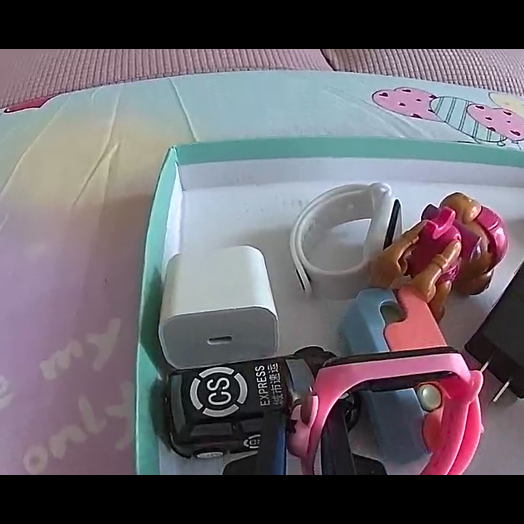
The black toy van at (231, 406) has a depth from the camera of 13.0 centimetres.
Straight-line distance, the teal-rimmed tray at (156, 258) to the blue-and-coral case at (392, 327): 10.2 centimetres.
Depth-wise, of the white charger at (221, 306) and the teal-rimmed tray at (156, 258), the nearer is the white charger.
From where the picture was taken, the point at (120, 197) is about 23.4 centimetres away.
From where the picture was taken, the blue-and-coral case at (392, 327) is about 15.6 centimetres away.
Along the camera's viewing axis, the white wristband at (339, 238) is 20.9 centimetres out.
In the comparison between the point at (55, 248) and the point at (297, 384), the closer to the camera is the point at (297, 384).
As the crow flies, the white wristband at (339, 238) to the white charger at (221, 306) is 8.9 centimetres.
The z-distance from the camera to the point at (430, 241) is 14.8 centimetres.
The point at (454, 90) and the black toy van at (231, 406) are 34.7 centimetres apart.
